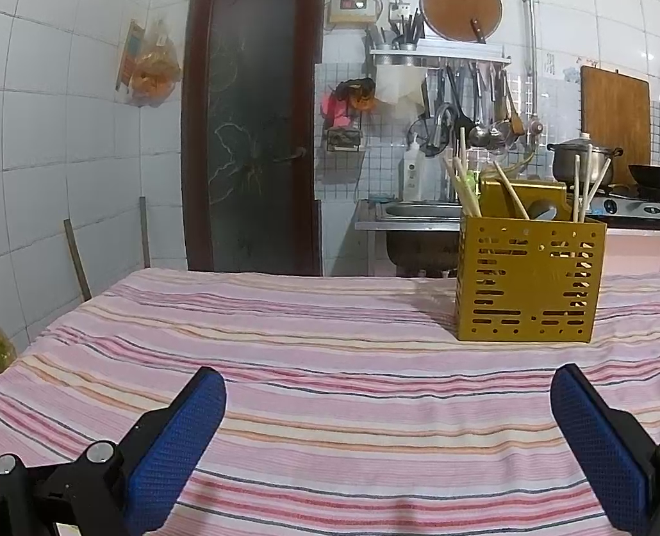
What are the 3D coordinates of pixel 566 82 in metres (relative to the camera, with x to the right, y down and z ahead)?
(1.047, -0.854, 1.420)

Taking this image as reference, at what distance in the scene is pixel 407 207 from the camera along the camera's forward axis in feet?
4.646

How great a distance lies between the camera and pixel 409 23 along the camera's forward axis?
4.626ft

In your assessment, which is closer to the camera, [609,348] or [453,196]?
[609,348]

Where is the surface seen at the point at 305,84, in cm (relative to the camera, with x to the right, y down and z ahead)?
(-12.1, -78.0, 156.5)

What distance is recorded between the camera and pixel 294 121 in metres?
1.617

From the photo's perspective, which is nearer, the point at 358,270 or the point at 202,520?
the point at 202,520

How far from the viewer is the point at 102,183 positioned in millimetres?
1449

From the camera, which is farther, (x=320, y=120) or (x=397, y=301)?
(x=320, y=120)

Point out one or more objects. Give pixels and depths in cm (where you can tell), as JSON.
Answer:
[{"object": "mustard-yellow perforated utensil holder", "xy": [529, 284], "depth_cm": 35.8}, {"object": "striped tablecloth", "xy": [373, 427], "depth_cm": 26.1}, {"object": "sink", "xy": [417, 211]}]

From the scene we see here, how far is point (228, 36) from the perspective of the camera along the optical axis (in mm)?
1551

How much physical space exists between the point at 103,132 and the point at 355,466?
5.529 feet

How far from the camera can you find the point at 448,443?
23.8 centimetres

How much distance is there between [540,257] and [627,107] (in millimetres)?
1765

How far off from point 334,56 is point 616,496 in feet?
5.707

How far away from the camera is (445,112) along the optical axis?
55.42 inches

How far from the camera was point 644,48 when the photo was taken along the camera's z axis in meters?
1.303

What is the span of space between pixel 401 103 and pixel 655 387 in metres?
1.383
